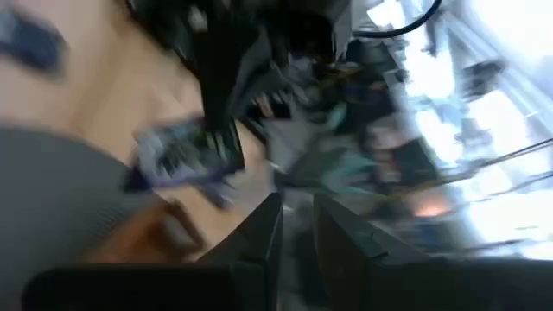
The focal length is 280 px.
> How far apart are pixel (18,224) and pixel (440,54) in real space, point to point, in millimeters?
~3872 millimeters.
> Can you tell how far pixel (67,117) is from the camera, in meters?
~0.288 meters.
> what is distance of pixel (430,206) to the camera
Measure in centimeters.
~302.4 centimeters.
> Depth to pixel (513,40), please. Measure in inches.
~113.5 inches.
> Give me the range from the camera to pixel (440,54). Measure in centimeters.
~321.7 centimeters.
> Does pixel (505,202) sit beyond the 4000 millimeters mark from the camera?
No.
